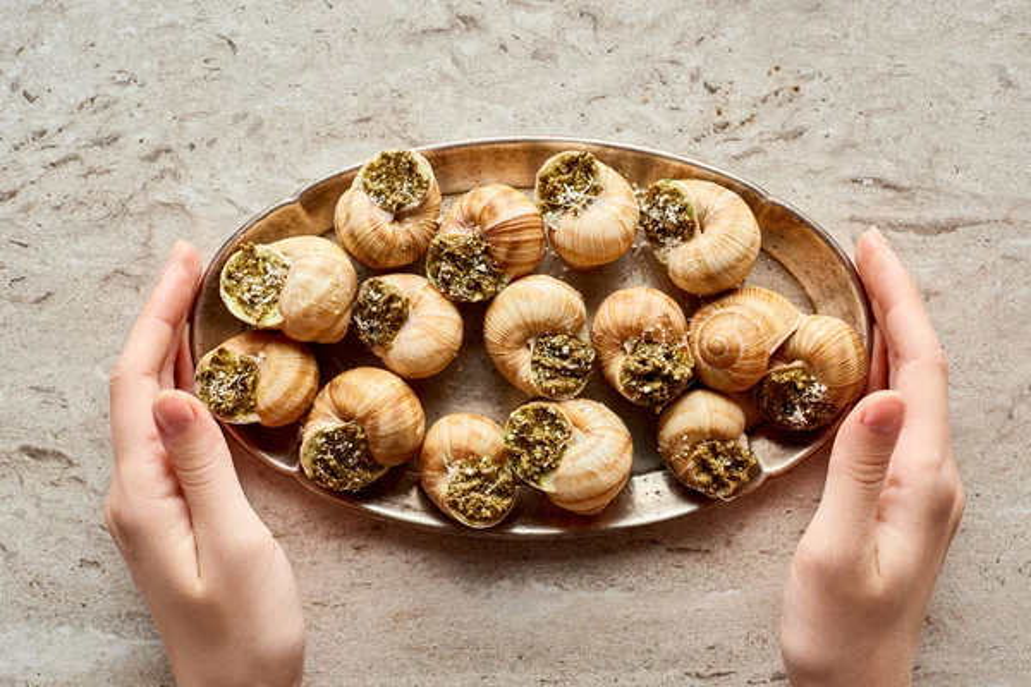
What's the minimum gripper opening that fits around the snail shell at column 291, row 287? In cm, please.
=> 4.4 centimetres
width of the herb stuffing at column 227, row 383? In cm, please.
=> 2.4 centimetres
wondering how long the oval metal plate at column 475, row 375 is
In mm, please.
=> 230 millimetres
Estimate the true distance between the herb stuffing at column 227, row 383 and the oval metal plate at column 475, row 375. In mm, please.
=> 85 millimetres
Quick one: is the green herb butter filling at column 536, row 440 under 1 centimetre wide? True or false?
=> false
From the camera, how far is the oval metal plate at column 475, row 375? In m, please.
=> 0.507 metres
